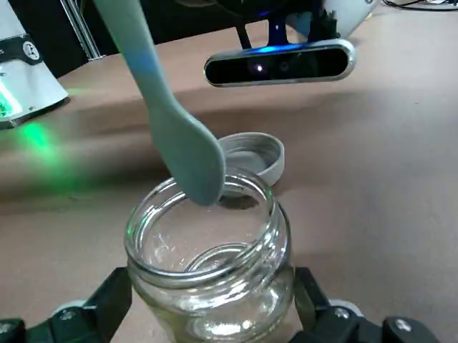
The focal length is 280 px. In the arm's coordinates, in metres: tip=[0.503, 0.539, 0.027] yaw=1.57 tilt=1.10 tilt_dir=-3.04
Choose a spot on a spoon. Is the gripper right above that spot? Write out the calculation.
Spoon: pixel (168, 121)
Spot straight below the gripper: (224, 296)
Gap right in the image ≈ 0.000 m
Gap up in the image ≈ 0.012 m
Image right, in the arm's axes = (cos(yaw), sin(yaw)) = (cos(1.57), sin(1.57)) = (0.001, 1.000)
Image up, in the arm's axes = (-sin(yaw), cos(yaw)) = (-1.000, 0.001)
Move = gap right × image right + gap up × image up = 0.000 × (0.001, 1.000) + 0.012 × (-1.000, 0.001) = (-0.012, 0.000) m
New position = tip + move = (0.503, 0.539) + (-0.012, 0.000) = (0.491, 0.539) m
Distance to move = √((-0.012)² + 0.000²) = 0.012 m
Lined up (within 0.02 m)? 0.012 < 0.02, so yes
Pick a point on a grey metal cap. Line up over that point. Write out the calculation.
Grey metal cap: pixel (250, 156)
Spot straight below the gripper: (224, 296)
Gap right in the image ≈ 0.027 m
Gap up in the image ≈ 0.144 m
Image right, in the arm's axes = (cos(yaw), sin(yaw)) = (cos(1.57), sin(1.57)) = (0.001, 1.000)
Image up, in the arm's axes = (-sin(yaw), cos(yaw)) = (-1.000, 0.001)
Move = gap right × image right + gap up × image up = 0.027 × (0.001, 1.000) + 0.144 × (-1.000, 0.001) = (-0.144, 0.027) m
New position = tip + move = (0.503, 0.539) + (-0.144, 0.027) = (0.359, 0.566) m
Distance to move = √((-0.144)² + 0.027²) = 0.147 m
Lined up before the move (within 0.02 m)? 0.147 ≥ 0.02, so no
